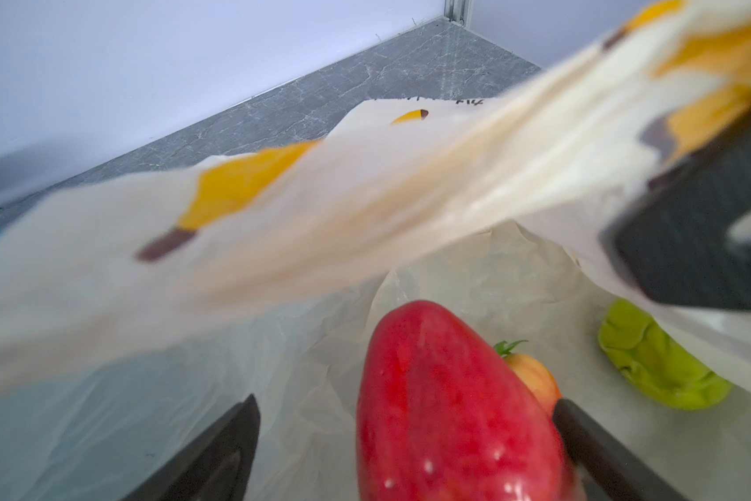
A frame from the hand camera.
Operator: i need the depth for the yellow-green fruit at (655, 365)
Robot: 16.8 cm
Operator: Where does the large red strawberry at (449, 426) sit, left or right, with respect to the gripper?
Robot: right
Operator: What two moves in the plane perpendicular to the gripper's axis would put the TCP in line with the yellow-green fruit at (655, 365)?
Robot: right by 14.8 cm, down by 4.2 cm
